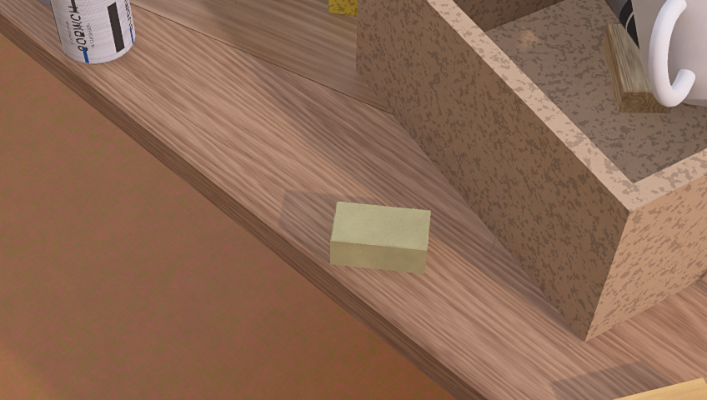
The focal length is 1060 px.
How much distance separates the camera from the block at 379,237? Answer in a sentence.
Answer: It's roughly 62.9 centimeters from the lens.
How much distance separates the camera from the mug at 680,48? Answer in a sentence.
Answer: It's roughly 58.5 centimeters from the lens.
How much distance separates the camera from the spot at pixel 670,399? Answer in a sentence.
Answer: It's roughly 56.8 centimeters from the lens.
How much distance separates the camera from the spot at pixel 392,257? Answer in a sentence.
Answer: It's roughly 63.3 centimeters from the lens.
